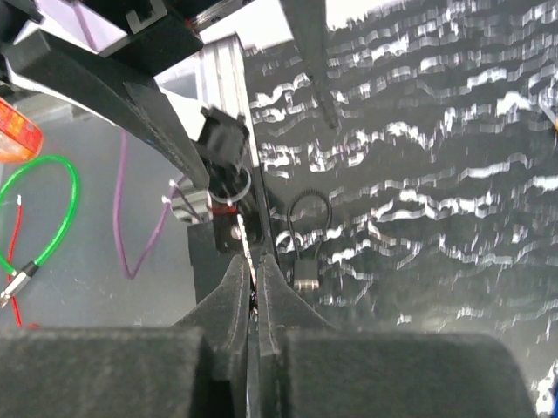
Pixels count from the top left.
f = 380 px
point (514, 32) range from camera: 57.4 cm.
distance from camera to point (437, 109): 55.1 cm.
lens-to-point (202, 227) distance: 55.3 cm.
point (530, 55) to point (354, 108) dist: 25.3 cm.
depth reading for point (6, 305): 57.6 cm.
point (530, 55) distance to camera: 55.3 cm.
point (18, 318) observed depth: 56.1 cm.
